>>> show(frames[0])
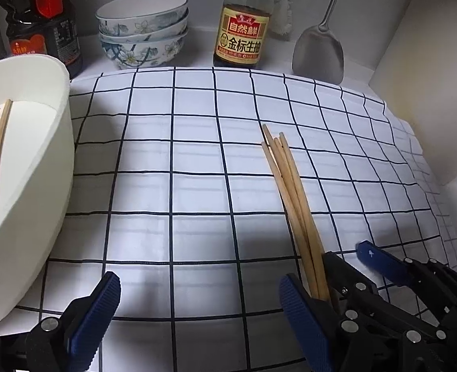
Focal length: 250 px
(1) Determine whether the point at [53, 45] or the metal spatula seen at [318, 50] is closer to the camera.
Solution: The point at [53, 45] is closer to the camera.
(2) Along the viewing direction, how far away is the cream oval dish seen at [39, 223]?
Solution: The cream oval dish seen at [39, 223] sits about 10.6 centimeters away.
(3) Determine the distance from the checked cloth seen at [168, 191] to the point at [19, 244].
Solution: I get 12.1 centimeters.
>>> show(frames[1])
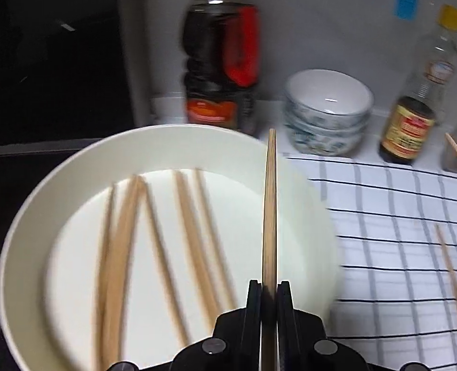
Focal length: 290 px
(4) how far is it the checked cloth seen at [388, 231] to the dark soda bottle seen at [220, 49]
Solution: Estimated: 29.3 centimeters.
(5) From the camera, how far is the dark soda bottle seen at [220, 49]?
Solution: Roughly 31.2 centimeters.
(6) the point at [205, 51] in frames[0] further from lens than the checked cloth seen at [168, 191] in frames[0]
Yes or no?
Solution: yes
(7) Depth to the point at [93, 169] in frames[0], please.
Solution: 19.0 centimeters or so.
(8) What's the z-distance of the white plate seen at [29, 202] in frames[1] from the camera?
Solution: It's 24.1 centimeters away.
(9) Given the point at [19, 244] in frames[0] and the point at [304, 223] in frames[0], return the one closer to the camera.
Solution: It's the point at [19, 244] in frames[0].
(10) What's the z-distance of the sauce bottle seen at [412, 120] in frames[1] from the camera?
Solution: Estimated at 34.0 centimeters.
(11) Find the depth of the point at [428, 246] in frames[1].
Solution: That's 29.5 centimeters.
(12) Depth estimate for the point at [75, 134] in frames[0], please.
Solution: It's about 20.8 centimeters away.
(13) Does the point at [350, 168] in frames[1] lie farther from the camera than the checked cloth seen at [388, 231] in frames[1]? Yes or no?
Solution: yes
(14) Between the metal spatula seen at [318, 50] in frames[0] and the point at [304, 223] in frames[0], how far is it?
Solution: Straight line: 26.3 centimeters.
